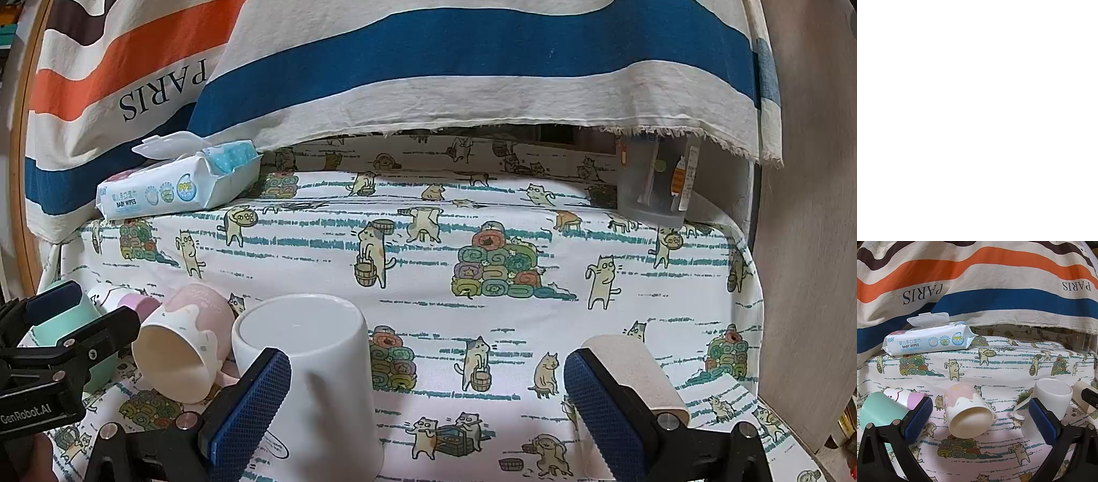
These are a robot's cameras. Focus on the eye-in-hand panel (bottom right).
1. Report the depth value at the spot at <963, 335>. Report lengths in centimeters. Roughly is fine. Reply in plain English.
The spot at <963, 335> lies at roughly 22 centimeters from the camera.
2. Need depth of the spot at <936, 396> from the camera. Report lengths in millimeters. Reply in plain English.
The estimated depth of the spot at <936, 396> from the camera is 258 millimeters.
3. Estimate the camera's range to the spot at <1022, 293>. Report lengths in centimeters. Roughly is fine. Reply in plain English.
The spot at <1022, 293> lies at roughly 26 centimeters from the camera.
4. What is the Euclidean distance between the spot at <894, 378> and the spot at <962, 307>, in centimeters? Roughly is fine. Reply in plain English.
The spot at <962, 307> lies at a distance from the spot at <894, 378> of about 25 centimeters.
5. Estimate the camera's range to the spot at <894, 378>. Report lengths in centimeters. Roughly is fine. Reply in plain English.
The distance from the camera to the spot at <894, 378> is 23 centimeters.
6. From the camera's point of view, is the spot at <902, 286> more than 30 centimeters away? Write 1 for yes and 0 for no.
0
